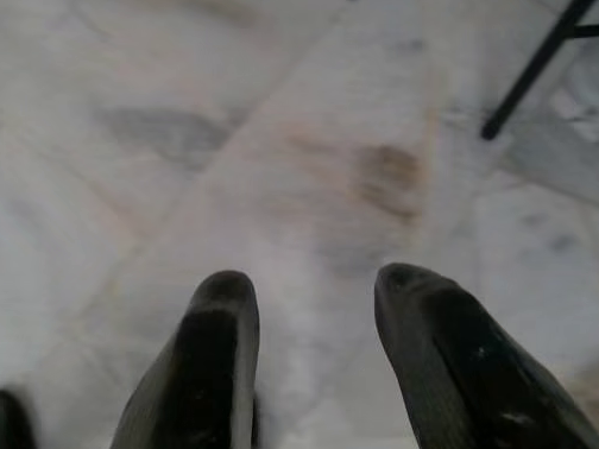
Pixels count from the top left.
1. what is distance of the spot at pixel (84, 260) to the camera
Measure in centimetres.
62.7 cm.
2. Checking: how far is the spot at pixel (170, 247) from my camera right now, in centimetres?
It's 64.0 cm away.
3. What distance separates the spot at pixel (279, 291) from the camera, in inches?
Approximately 25.3 in.
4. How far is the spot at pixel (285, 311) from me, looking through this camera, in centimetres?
It's roughly 64.1 cm from the lens.
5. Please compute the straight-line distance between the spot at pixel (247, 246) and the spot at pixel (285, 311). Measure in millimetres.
Roughly 102 mm in a straight line.
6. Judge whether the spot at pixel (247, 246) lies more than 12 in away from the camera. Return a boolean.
true
